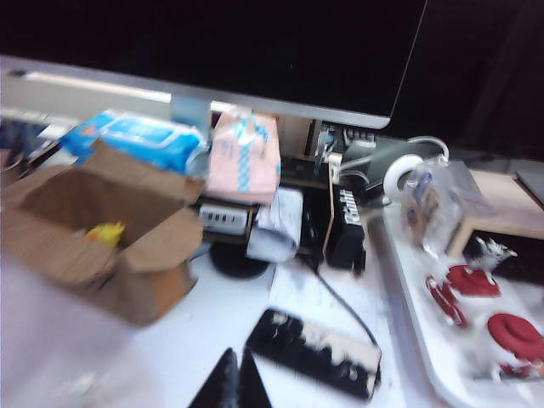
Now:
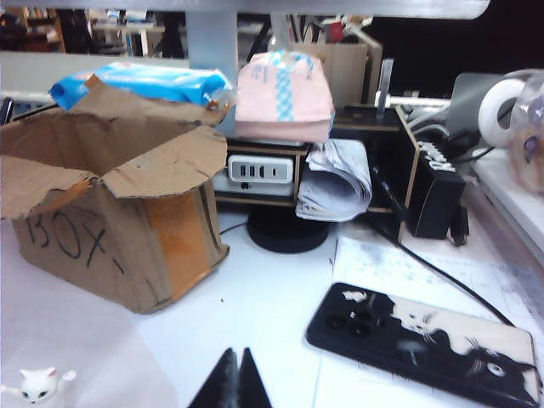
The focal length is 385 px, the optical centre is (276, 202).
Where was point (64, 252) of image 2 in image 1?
hidden
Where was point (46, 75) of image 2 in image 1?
[42, 98]
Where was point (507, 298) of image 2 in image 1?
[378, 320]
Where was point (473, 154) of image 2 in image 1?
[382, 200]
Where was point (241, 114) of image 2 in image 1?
[212, 185]
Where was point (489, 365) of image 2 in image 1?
[350, 372]
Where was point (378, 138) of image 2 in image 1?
[312, 192]
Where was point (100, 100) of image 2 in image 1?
[104, 160]
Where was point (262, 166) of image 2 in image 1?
[224, 215]
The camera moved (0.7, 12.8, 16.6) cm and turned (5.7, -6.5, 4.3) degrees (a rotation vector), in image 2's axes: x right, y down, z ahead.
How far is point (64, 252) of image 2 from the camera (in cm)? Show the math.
Match in image 1: hidden, so can't triangulate
Estimated depth ≈ 36.8 cm
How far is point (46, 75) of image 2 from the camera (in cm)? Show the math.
Match in image 1: (42, 98)
Lens distortion: small
Without the rotation = (42, 98) rotated by (-5.7, 6.5, -4.3) degrees = (97, 158)
Shift in y = 158 − 75 = 83 px
Pixels from centre = 158 − 202 = -44 px
Depth = (focal length × move down − pixels from centre × move ahead) / shift = (385 × 12.8 − (-44) × 16.6) / 83 = (4928 − (-730.4)) / 83 = 5658.4 / 83 = 68.2 cm
